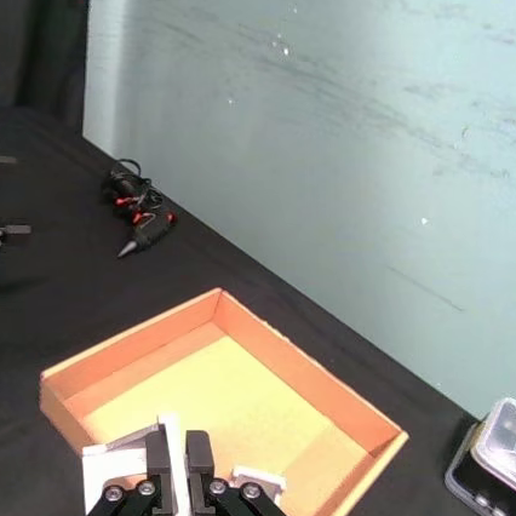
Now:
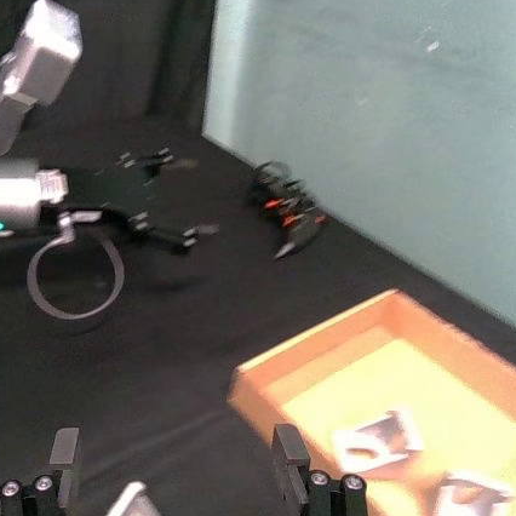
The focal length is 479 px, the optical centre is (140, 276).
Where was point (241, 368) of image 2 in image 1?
[45, 374]
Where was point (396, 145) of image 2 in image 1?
[259, 145]
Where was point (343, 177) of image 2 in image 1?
[215, 175]
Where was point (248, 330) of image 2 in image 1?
[76, 332]
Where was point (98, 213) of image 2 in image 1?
out of view
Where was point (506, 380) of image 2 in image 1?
[313, 374]
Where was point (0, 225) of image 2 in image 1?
out of view
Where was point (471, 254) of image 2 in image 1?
[324, 250]
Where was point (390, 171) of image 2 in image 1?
[255, 170]
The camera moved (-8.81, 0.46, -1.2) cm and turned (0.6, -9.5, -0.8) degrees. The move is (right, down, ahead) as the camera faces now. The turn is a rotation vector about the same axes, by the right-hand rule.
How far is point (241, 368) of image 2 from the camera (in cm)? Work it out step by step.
In image 1: (45, 374)
Lens distortion: small
Corrected for the turn = (45, 374) rotated by (-0.6, 9.5, 0.8) degrees = (124, 377)
Shift in x = 124 − 241 = -117 px
Pixels from centre = 124 − 140 = -16 px
Depth = (focal length × move right − pixels from centre × move ahead) ÷ shift = (479 × (-8.81) − (-16) × (-1.2)) ÷ (-117) = (-4219.99 − 19.2) ÷ (-117) = -4239.19 ÷ (-117) = 36.2 cm
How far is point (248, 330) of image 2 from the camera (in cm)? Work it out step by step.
In image 1: (76, 332)
Lens distortion: small
Corrected for the turn = (76, 332) rotated by (-0.6, 9.5, 0.8) degrees = (155, 336)
Shift in x = 155 − 248 = -93 px
Pixels from centre = 155 − 140 = 15 px
Depth = (focal length × move right − pixels from centre × move ahead) ÷ shift = (479 × (-8.81) − 15 × (-1.2)) ÷ (-93) = (-4219.99 − (-18)) ÷ (-93) = -4201.99 ÷ (-93) = 45.2 cm
